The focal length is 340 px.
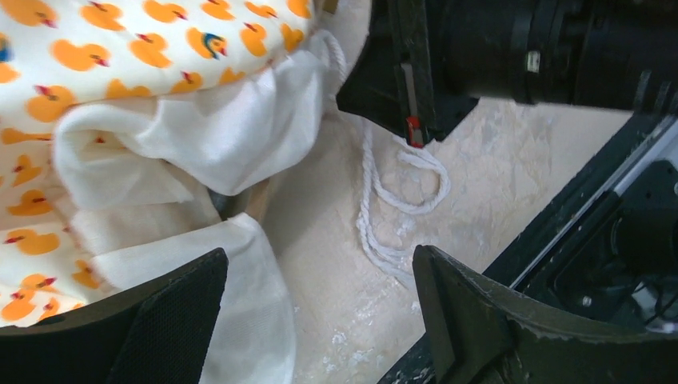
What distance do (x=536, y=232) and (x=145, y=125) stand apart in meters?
0.35

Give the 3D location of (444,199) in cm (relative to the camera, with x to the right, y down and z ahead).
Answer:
(9.6, 0.4, 32.9)

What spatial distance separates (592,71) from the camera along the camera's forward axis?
12.4cm

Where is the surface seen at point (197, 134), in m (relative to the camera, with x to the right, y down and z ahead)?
(-0.067, -0.028, 0.157)

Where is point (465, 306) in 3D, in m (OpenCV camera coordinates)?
(0.034, 0.031, 0.095)

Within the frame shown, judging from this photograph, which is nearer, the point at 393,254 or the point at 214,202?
the point at 214,202

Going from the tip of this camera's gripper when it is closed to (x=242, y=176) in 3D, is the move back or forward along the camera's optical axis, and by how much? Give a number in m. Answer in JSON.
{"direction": "forward", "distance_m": 0.037}

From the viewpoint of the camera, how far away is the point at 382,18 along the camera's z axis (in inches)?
6.94

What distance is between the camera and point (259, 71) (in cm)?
18.0

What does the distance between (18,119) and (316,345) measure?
0.25 m

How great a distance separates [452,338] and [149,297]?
87 mm

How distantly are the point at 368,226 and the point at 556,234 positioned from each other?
0.20m

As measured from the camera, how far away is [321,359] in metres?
0.29

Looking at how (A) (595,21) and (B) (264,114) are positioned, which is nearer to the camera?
(A) (595,21)

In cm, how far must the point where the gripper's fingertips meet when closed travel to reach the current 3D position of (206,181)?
7.2

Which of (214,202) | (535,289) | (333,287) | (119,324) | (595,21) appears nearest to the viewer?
(119,324)

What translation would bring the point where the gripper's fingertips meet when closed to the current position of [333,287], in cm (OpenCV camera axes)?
(-0.2, 5.7, 15.4)

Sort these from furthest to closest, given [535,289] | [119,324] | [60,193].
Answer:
[535,289], [60,193], [119,324]

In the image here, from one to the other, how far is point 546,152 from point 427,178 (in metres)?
0.14

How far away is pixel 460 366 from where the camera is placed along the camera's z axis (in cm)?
9.9

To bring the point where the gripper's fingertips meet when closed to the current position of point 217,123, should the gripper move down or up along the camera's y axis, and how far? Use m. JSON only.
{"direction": "up", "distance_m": 0.059}

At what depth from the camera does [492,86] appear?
0.504 ft

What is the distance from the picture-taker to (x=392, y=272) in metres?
0.31

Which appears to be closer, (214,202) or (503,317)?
(503,317)

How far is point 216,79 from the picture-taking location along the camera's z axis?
0.527 feet

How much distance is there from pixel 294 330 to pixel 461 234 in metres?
0.19

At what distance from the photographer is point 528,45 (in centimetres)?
13.3
